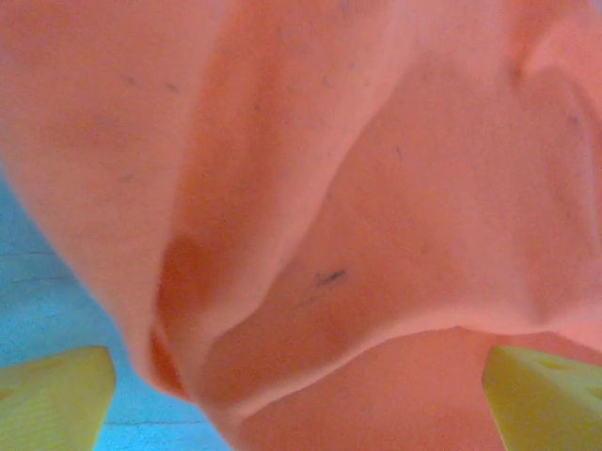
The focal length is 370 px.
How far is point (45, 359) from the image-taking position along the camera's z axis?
0.268ft

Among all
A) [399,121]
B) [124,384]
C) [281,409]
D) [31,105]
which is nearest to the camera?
[31,105]

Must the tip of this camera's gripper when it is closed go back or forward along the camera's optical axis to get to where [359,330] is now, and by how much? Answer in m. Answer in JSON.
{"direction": "forward", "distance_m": 0.034}

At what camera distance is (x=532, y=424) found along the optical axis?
0.249ft

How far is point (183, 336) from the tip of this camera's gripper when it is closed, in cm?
3.6

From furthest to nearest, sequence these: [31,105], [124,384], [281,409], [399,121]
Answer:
[399,121], [281,409], [124,384], [31,105]

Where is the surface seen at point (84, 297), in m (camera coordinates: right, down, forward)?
(-0.057, 0.019, 0.099)

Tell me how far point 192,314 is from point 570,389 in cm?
9.0

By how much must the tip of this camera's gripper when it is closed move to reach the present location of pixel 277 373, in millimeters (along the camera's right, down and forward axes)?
(-7, 11, 23)

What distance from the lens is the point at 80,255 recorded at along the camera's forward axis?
3.71 inches

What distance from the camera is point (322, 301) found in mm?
126

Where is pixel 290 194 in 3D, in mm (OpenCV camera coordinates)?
(-2, -10, 116)

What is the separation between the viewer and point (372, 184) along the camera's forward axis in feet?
0.461

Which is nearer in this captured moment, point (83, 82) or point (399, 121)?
point (83, 82)

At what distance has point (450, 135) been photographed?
0.163 m

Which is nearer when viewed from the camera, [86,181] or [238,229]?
[86,181]

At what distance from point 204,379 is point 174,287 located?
2.9 cm

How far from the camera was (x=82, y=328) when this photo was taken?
0.099 meters

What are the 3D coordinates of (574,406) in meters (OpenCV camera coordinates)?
(0.049, 0.032, 0.065)

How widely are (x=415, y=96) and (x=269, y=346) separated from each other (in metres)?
0.114

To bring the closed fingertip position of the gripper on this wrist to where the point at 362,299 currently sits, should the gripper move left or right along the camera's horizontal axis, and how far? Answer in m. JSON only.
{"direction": "right", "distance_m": 0.023}

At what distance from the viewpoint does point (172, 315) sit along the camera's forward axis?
10.6cm

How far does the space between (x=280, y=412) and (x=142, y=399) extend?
0.046 m

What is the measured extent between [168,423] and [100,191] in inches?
2.91

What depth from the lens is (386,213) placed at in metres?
0.140
